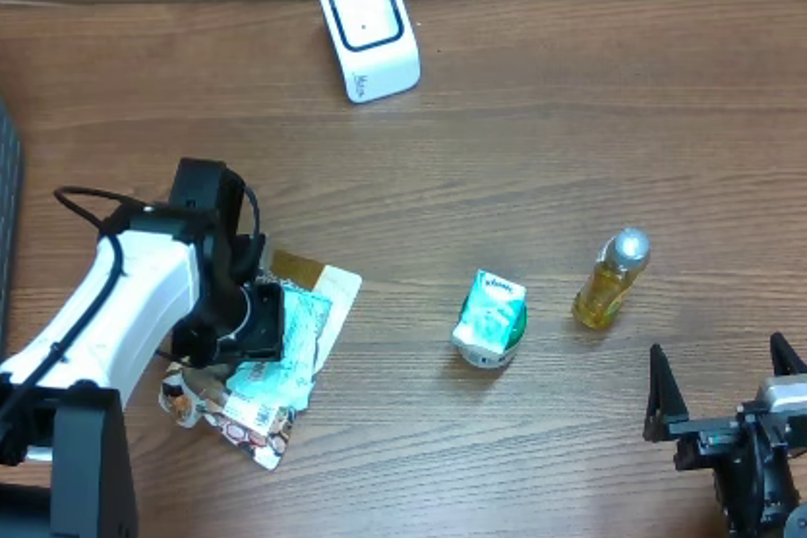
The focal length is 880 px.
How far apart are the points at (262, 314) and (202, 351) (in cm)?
6.3
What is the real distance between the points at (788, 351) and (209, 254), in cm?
47.1
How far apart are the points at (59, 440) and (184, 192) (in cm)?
31.0
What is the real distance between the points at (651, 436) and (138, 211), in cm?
44.1
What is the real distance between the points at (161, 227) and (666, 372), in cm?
41.4
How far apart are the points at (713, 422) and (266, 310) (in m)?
0.393
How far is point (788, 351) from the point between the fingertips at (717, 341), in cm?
5.6
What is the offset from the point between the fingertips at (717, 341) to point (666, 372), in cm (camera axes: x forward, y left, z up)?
-2.6, 5.0, -2.4
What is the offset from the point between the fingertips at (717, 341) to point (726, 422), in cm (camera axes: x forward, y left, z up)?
-6.2, 1.4, -6.1
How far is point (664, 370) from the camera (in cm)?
72.6
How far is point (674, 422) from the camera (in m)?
0.691
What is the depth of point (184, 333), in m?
0.806
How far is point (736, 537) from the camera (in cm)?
67.9
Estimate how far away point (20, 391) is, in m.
0.470
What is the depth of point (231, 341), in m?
0.785
